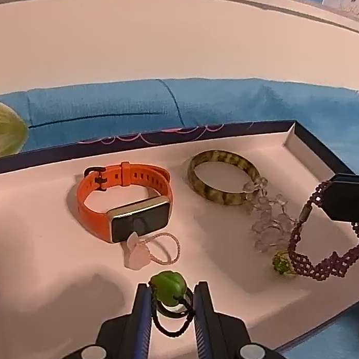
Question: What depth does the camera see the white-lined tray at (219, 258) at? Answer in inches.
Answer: Looks like 7.9 in.

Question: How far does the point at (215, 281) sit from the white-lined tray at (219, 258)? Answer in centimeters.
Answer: About 1.9 cm.

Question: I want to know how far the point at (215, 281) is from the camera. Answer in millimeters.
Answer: 186 mm.

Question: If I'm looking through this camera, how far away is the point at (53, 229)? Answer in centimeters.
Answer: It's about 19.9 cm away.

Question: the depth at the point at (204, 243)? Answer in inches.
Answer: That's 8.2 in.

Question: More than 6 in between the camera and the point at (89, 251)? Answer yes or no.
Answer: yes

